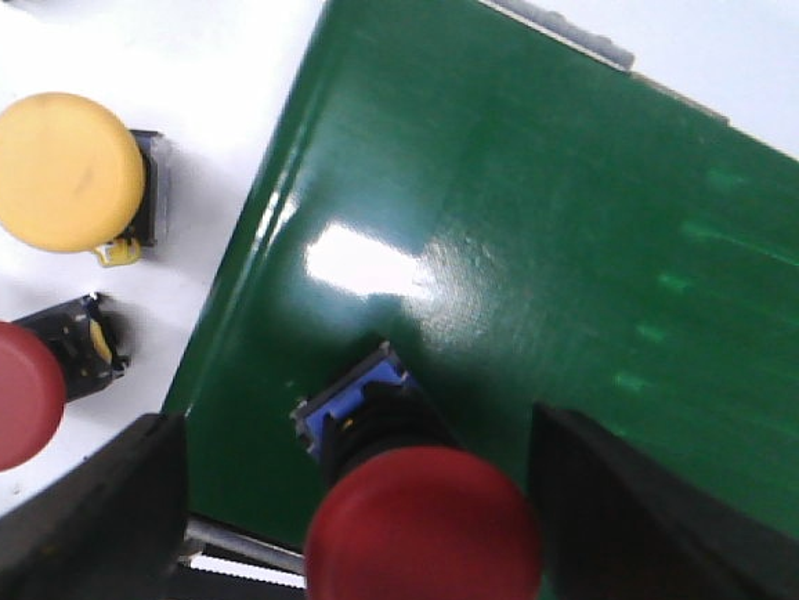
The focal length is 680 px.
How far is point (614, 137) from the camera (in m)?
0.180
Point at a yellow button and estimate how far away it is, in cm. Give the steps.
Pixel: (60, 162)
Edge pixels: (36, 246), (86, 98)
Apparent size = sqrt((86 - 36)^2 + (246 - 98)^2) = 156 px
Actual size: about 3.8 cm
Depth = focal length * actual size / apparent size = 680 * 3.8 / 156 = 16.6 cm
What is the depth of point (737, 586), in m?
0.067
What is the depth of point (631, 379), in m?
0.189
